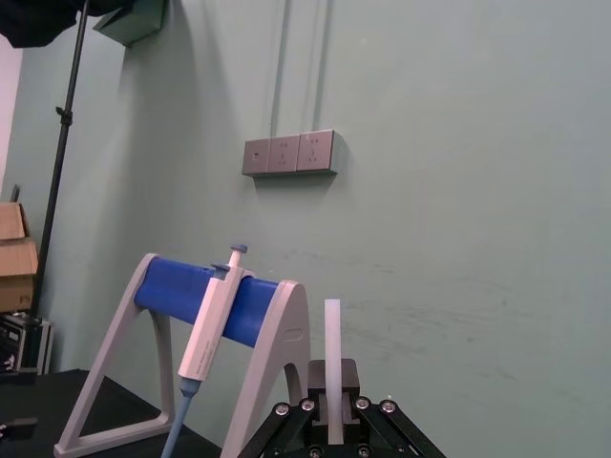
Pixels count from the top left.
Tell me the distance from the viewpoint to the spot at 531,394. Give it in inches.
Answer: 22.0 inches
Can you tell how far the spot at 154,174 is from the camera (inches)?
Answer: 48.2 inches
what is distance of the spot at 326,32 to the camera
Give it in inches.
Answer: 34.3 inches
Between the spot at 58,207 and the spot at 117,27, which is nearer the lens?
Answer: the spot at 117,27
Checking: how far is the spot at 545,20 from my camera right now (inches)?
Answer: 24.0 inches
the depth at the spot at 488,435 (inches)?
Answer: 23.0 inches
